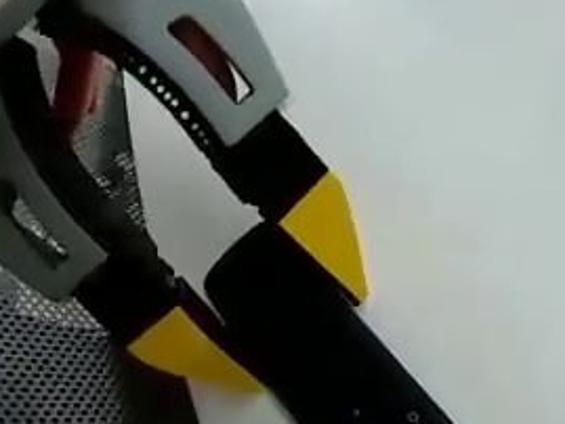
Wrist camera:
Question: Would you say the spot at (553,320) lies more than 20 centimetres from where the camera is? Reply YES or NO.
Answer: NO

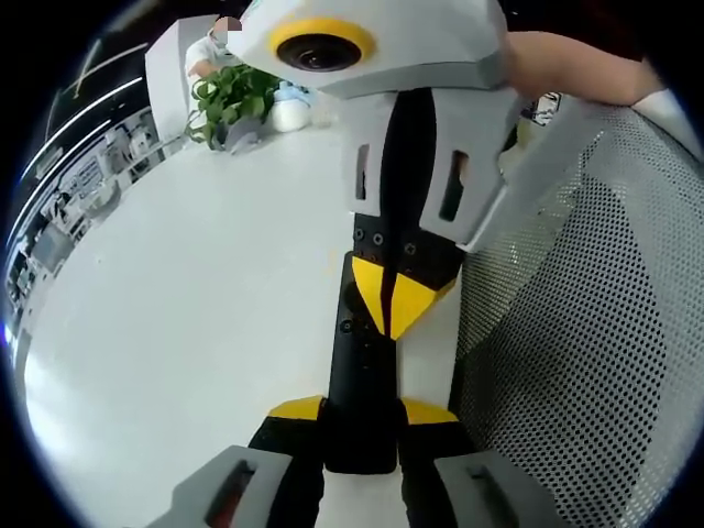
Question: Would you say the white table at (198,308) lies more than 40 centimetres from where the camera is? Reply YES or NO.
Answer: NO

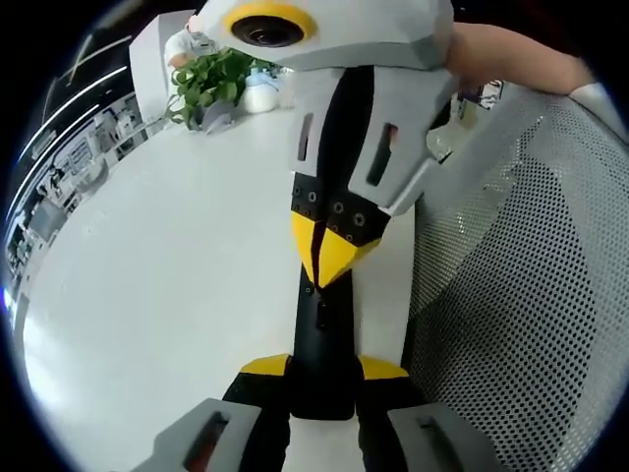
Question: Would you say the spot at (188,290) lies more than 7 centimetres from where the camera is? Reply YES or NO.
Answer: YES

